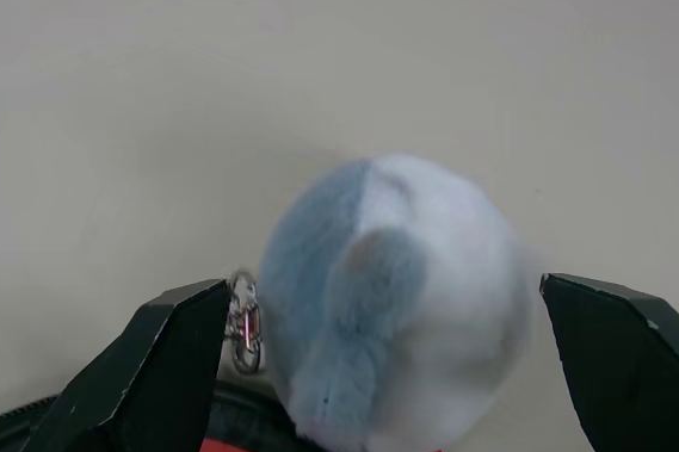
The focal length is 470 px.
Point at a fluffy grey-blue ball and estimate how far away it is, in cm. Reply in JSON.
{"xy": [395, 303], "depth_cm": 7.9}
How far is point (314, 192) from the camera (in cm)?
10.7
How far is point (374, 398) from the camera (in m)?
0.082
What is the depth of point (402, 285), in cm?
7.9
